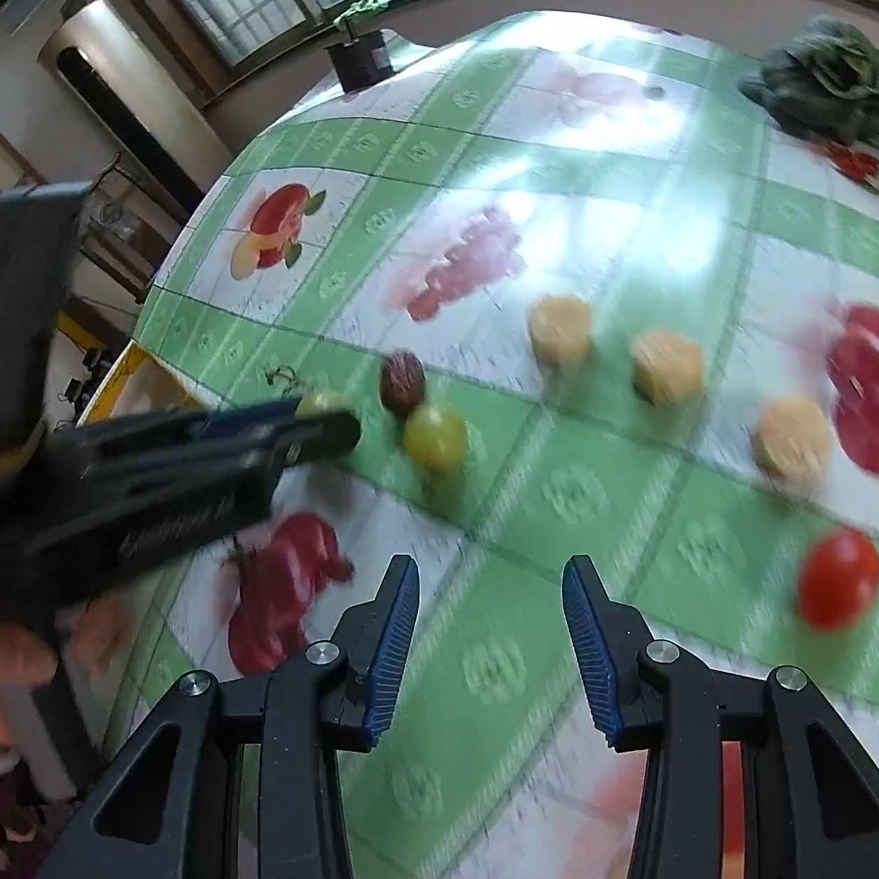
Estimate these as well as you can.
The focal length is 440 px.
Operator: Depth to the dark fruit at (401, 373), please.
Robot: approximately 18.4 cm
Operator: Depth to the cherry tomato at (839, 583), please.
Robot: approximately 9.4 cm
Operator: Depth to the peeled fruit at (434, 431), please.
Robot: approximately 16.4 cm
Operator: What distance separates the dark fruit at (401, 373) from the peeled fruit at (434, 431)?
Robot: approximately 3.7 cm
